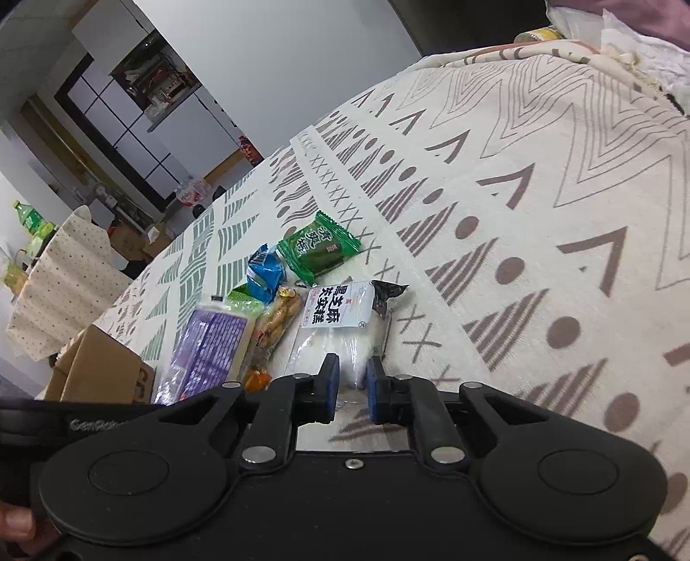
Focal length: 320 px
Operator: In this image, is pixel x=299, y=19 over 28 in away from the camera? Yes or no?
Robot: yes
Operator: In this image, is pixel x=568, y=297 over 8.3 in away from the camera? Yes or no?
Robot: no
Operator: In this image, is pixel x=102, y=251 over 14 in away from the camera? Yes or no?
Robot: yes
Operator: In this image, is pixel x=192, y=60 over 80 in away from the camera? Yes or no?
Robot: no
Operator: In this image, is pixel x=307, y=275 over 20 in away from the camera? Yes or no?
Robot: no
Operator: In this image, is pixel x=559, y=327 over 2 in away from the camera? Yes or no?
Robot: yes
